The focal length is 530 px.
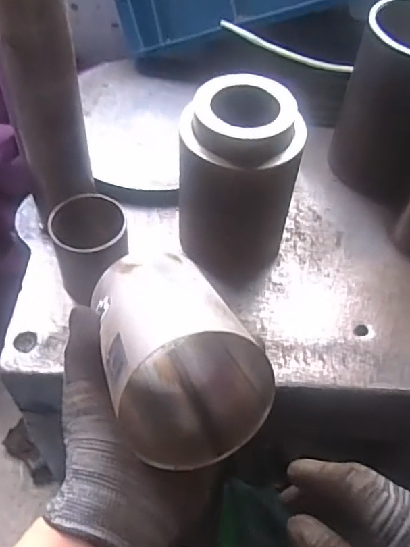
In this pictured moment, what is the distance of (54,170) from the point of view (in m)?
0.50

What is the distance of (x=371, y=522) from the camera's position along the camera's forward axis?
313 mm

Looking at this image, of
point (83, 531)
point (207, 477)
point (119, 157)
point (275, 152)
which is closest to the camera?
point (83, 531)

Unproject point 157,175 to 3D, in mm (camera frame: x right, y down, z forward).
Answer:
(-56, -114, 612)

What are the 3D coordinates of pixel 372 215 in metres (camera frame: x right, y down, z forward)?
(0.195, -0.068, 0.612)

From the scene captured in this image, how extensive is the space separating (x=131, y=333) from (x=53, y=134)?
0.25 meters

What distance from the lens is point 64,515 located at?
0.980ft

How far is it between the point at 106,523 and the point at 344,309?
1.071 feet

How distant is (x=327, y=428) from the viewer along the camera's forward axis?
2.467 feet

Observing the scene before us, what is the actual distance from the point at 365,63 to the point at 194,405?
41.3 cm

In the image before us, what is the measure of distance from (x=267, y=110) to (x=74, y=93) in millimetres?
170

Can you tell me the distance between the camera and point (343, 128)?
619 mm

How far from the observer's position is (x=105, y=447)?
1.016 feet

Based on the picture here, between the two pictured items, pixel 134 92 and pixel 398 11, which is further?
pixel 134 92

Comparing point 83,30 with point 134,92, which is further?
point 83,30

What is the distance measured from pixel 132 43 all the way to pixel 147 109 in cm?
11.2

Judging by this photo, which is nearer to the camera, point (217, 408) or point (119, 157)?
point (217, 408)

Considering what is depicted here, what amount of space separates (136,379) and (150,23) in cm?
50.3

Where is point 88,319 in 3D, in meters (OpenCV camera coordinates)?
(-0.079, 0.031, 0.357)

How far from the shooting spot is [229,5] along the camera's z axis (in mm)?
671

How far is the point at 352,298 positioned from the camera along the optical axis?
1.784ft

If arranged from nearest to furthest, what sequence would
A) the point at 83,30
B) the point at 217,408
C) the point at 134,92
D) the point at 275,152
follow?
the point at 217,408 → the point at 275,152 → the point at 134,92 → the point at 83,30

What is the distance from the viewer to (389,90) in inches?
21.39
